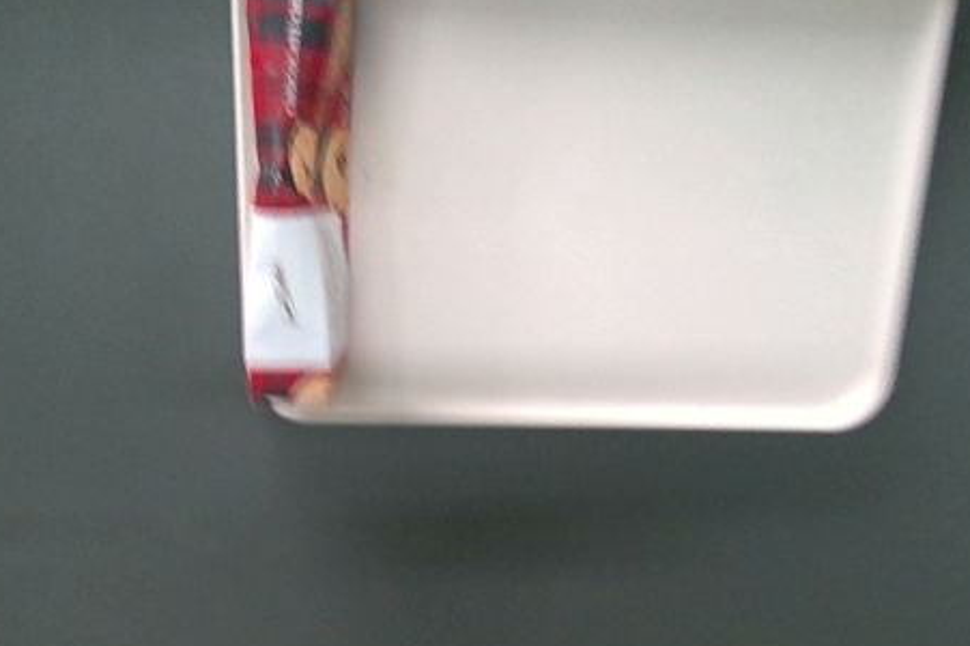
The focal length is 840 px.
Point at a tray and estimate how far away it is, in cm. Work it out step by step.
Location: (667, 179)
Endpoints: (351, 169), (925, 179)
Span in pixels = sqrt((925 - 351)^2 + (179 - 169)^2) = 574 px
Real span ≈ 31.7 cm
Depth = focal length * real span / span in pixels = 840 * 31.7 / 574 = 46.4 cm
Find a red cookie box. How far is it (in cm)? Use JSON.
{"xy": [295, 158], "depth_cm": 41.4}
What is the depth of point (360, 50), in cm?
43.5
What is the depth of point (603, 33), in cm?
43.6
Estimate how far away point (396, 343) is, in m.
0.479
